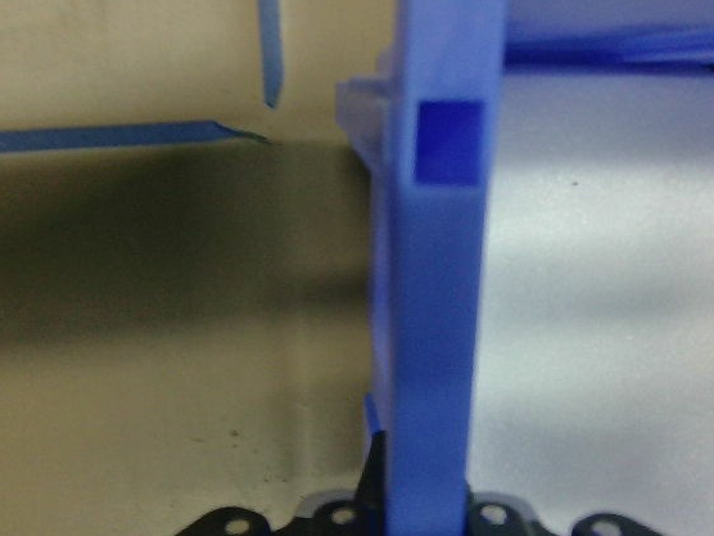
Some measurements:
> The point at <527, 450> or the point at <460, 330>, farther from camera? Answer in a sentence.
Seen from the camera, of the point at <527, 450> and the point at <460, 330> the further one is the point at <527, 450>.
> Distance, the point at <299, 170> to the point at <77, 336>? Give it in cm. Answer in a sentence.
Between the point at <299, 170> and the point at <77, 336>, the distance is 13.6 centimetres.
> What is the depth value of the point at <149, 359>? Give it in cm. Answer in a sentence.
The camera sees the point at <149, 359> at a depth of 29.9 centimetres.
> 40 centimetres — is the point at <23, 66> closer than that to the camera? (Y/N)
Y
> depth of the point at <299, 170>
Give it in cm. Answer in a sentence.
The camera sees the point at <299, 170> at a depth of 28.9 centimetres.
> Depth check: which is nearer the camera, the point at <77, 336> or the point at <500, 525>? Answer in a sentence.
Checking the point at <77, 336> against the point at <500, 525>, the one with less depth is the point at <500, 525>.
